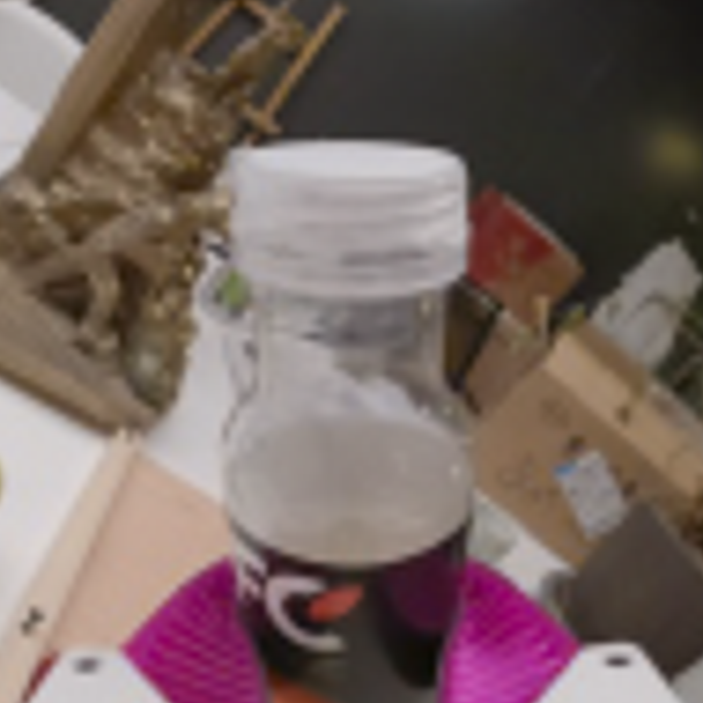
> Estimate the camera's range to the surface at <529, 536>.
around 99 centimeters
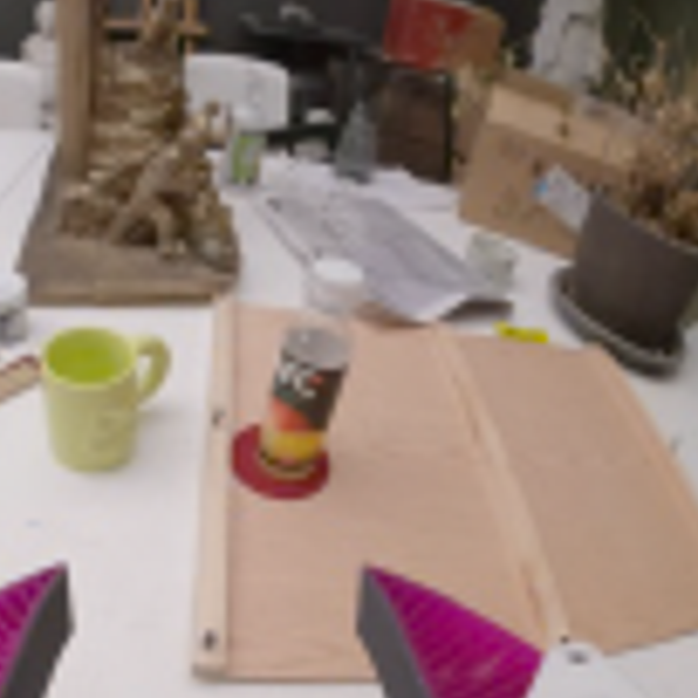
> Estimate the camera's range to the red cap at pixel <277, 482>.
around 49 centimeters
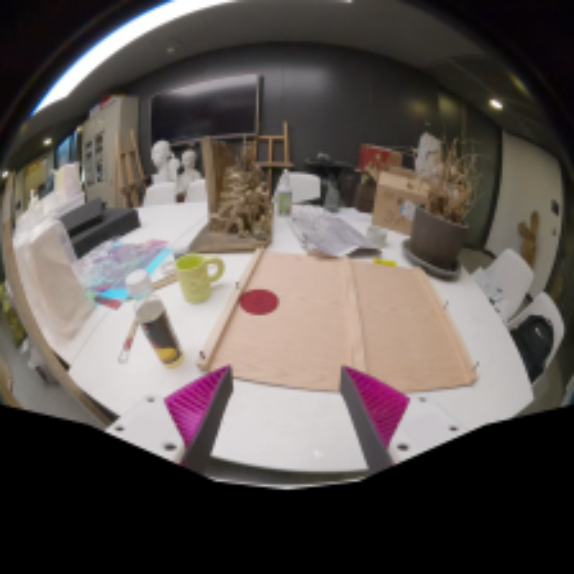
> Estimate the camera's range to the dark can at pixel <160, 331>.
around 31 centimeters
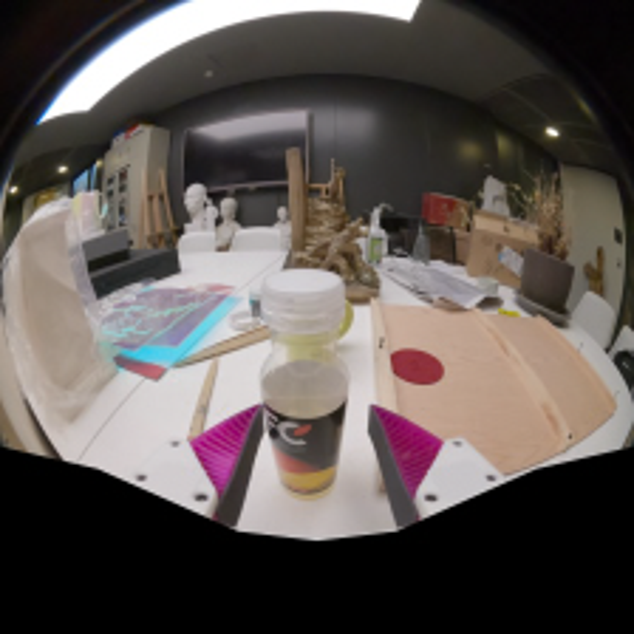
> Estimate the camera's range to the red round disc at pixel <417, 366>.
around 35 centimeters
